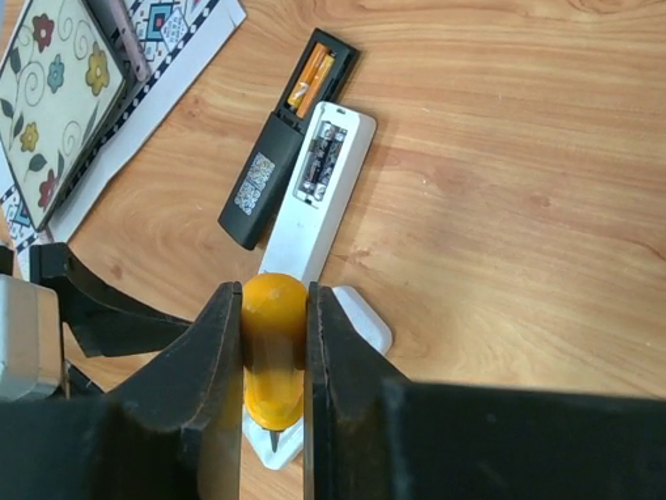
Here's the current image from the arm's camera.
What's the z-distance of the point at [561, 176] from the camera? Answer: 11.1 in
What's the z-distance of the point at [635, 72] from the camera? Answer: 10.3 in
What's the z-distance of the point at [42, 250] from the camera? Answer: 10.0 in
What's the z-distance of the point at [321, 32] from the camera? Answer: 13.9 in
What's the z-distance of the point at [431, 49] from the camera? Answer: 12.6 in
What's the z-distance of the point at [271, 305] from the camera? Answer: 4.8 in
